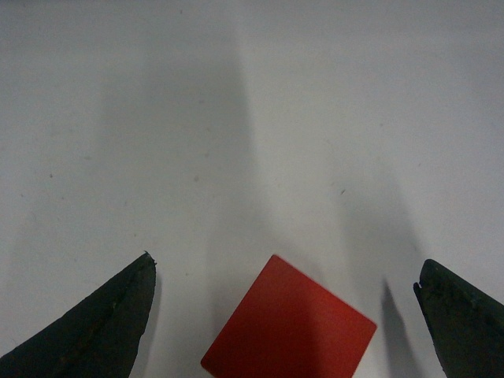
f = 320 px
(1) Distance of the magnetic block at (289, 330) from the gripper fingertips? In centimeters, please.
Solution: 2.1 centimeters
